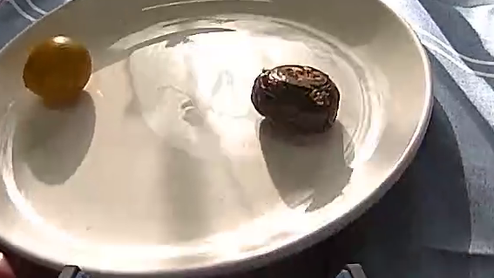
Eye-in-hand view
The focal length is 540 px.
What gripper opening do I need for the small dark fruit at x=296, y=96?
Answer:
About 44 mm.
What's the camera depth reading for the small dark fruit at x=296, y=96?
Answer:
About 258 mm.
